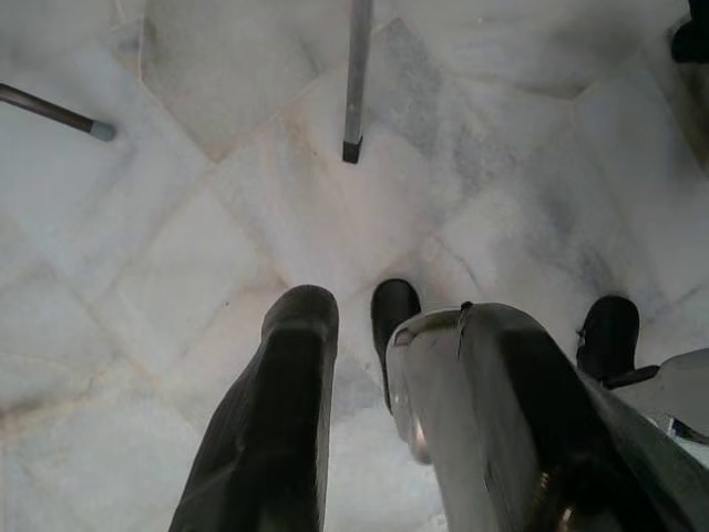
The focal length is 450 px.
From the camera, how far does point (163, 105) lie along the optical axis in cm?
65.3

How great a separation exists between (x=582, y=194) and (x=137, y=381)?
70.5 centimetres

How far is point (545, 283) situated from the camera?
640 mm

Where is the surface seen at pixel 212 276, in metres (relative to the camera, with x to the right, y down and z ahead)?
(-0.217, 0.012, 0.660)

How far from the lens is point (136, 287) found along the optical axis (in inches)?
26.25

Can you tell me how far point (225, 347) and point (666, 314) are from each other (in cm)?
63.5

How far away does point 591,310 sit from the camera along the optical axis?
25.05 inches

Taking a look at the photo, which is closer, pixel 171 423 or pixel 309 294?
pixel 309 294

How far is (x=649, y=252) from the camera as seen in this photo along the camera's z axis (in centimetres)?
63.2

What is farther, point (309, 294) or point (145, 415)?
point (145, 415)

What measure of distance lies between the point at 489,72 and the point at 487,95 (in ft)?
0.108

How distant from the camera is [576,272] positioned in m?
0.637

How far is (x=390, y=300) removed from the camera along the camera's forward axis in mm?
621

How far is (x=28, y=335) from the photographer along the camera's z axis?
2.224 feet

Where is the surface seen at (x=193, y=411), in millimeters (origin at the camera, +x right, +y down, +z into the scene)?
(-249, 214, 670)

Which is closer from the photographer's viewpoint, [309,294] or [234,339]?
[309,294]

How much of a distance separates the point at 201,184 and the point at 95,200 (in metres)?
0.162

